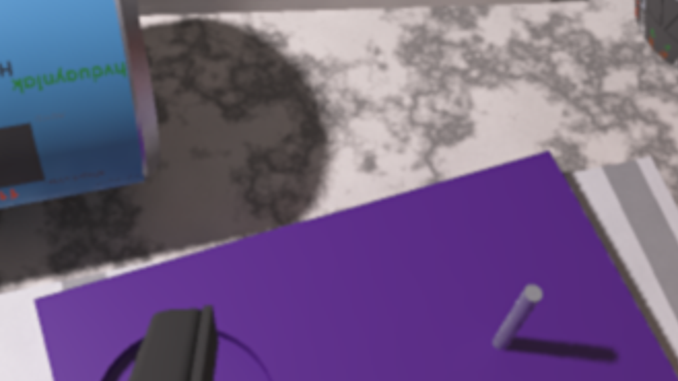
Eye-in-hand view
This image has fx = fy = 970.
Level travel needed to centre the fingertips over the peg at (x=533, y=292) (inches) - 1.8 in
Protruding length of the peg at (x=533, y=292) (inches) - 1.2 in
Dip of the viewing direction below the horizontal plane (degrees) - 59°
